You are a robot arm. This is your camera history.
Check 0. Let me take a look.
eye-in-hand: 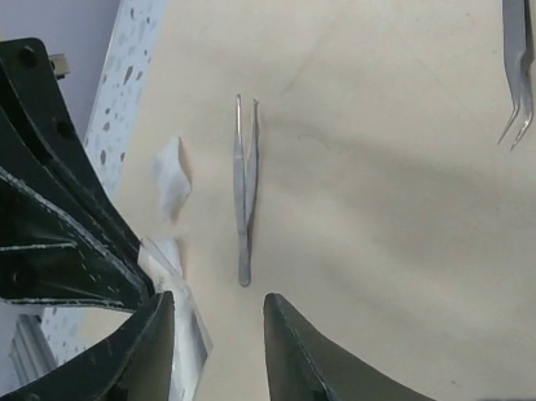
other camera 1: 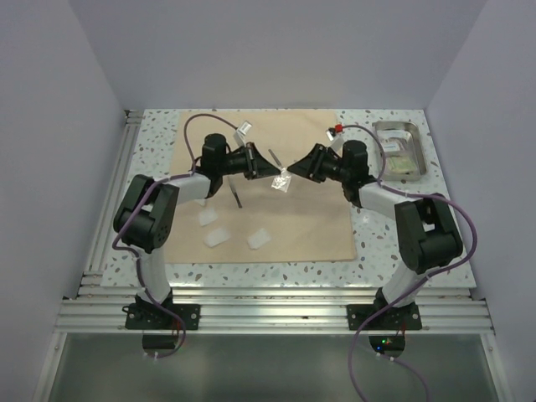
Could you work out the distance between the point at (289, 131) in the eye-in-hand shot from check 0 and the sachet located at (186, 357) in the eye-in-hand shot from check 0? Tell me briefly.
Around 0.223 m.
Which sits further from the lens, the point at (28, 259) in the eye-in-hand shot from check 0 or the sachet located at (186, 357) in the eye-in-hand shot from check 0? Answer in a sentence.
The point at (28, 259) in the eye-in-hand shot from check 0 is further.
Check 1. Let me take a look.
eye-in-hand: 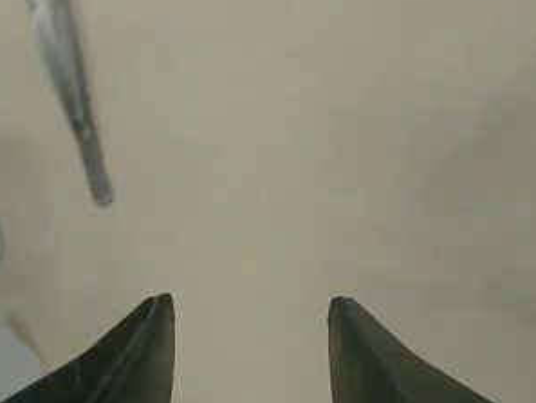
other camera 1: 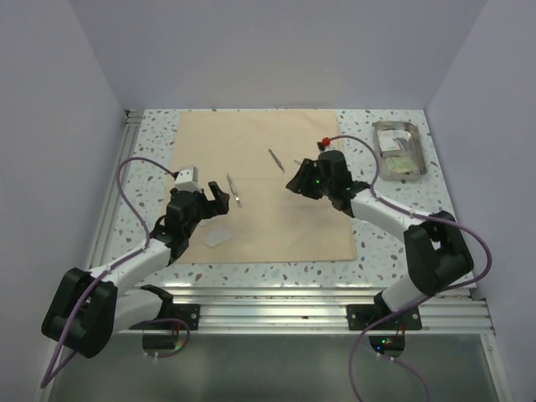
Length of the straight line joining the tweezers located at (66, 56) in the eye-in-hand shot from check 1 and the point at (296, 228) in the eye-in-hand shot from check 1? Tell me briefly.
Approximately 0.139 m.
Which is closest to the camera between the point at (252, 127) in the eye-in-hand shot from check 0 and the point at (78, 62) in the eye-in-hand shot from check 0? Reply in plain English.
The point at (252, 127) in the eye-in-hand shot from check 0, it seems.
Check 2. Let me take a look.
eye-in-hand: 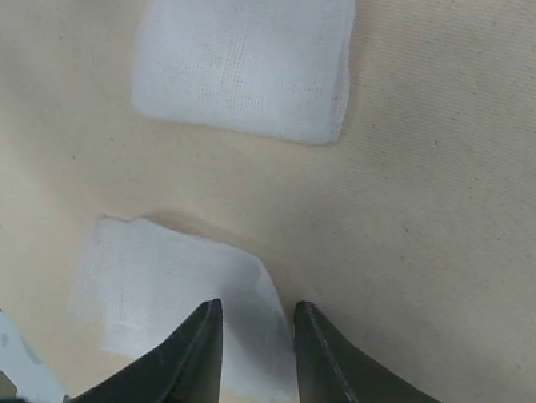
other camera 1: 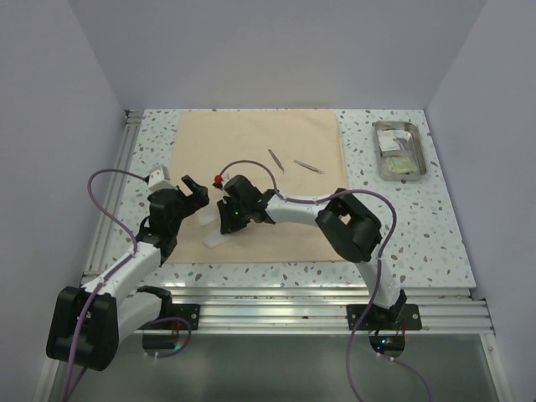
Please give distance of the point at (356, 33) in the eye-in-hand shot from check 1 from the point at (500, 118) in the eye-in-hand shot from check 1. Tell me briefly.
Roughly 0.057 m in a straight line.
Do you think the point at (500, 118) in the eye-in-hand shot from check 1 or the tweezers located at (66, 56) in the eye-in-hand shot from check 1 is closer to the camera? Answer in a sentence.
The point at (500, 118) in the eye-in-hand shot from check 1 is the nearer one.
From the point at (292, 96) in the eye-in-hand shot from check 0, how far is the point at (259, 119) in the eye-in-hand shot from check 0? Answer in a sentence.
The distance is about 0.035 m.
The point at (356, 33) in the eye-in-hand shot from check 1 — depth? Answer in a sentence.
I'd say 0.239 m.
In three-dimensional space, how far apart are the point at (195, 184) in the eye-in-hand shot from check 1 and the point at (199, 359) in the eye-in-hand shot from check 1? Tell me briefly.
Around 0.071 m, point to point.
